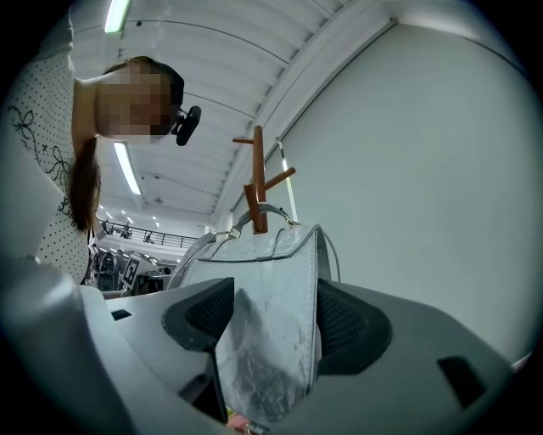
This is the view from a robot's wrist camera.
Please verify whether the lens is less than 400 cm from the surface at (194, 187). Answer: Yep
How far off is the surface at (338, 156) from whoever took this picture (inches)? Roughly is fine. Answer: Approximately 25 in
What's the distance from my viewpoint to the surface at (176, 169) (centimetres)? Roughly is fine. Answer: Approximately 179 cm
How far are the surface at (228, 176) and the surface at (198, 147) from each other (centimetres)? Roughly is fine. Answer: Approximately 63 cm
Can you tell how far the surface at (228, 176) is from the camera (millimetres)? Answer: Approximately 1948 mm
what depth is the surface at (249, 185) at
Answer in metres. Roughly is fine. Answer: Approximately 0.15 m
